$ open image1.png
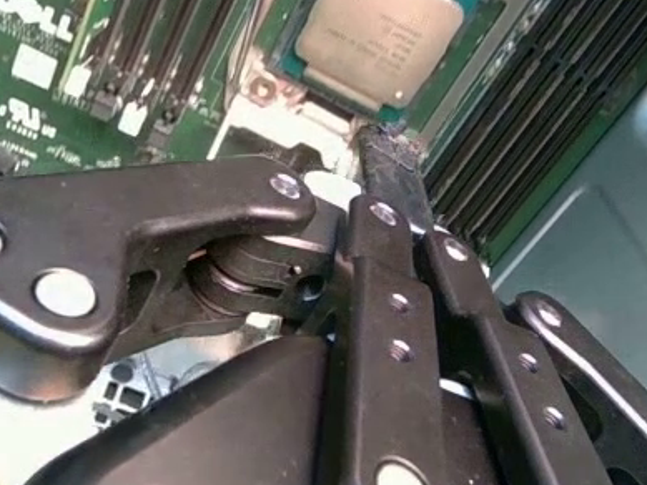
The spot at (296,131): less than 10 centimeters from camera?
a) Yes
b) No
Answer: b) No
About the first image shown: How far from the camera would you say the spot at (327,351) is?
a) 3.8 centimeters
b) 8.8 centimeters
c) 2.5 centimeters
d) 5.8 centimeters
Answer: b) 8.8 centimeters
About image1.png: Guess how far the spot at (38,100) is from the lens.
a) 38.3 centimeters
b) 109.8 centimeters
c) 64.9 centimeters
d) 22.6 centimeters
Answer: d) 22.6 centimeters
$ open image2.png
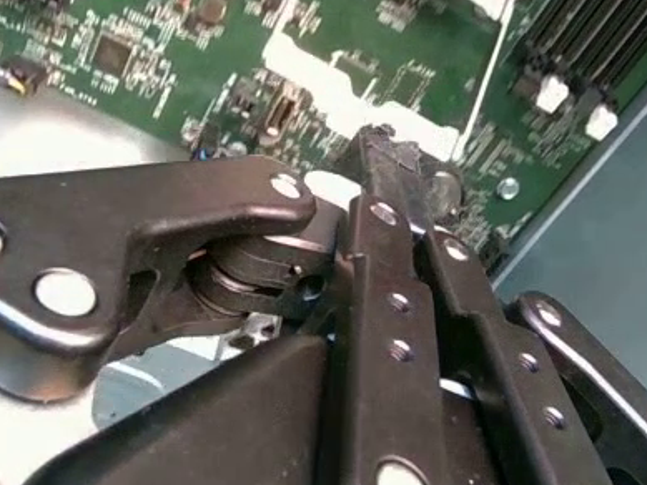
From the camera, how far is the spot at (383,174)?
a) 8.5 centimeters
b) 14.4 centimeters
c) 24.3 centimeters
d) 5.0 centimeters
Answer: b) 14.4 centimeters
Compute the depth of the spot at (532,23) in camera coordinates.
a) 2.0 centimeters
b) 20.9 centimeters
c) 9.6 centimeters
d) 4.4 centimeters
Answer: b) 20.9 centimeters
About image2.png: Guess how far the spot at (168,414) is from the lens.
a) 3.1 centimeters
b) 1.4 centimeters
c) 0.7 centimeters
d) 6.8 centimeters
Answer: d) 6.8 centimeters
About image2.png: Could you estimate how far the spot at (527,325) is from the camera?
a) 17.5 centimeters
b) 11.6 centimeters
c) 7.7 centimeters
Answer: b) 11.6 centimeters
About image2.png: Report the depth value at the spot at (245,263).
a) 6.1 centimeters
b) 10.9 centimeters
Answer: b) 10.9 centimeters
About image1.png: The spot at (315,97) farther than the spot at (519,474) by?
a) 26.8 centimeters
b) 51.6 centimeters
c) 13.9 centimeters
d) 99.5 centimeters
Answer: c) 13.9 centimeters
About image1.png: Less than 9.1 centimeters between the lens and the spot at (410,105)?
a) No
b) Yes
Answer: a) No
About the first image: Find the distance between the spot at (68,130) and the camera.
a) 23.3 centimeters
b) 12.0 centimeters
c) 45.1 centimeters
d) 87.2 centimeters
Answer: a) 23.3 centimeters
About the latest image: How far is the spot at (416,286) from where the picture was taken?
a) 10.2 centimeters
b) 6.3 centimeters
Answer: a) 10.2 centimeters
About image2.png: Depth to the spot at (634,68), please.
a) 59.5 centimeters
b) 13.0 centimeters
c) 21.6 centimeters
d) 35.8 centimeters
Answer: c) 21.6 centimeters
